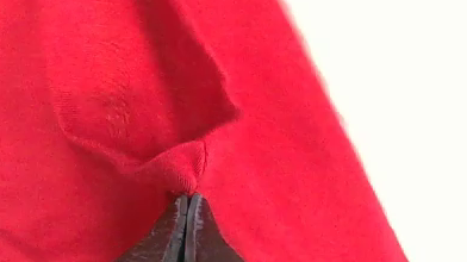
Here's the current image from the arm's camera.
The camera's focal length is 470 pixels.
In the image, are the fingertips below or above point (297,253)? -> The fingertips appear above point (297,253) in the image.
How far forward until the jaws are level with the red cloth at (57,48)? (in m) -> Projected onto the approach axis, the distance from the fingertips to the red cloth comes to 0.056 m.
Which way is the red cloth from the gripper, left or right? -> To grasp the red cloth, the jaws have to slide left.
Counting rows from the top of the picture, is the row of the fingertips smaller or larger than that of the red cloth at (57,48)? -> The row number is larger for the fingertips.
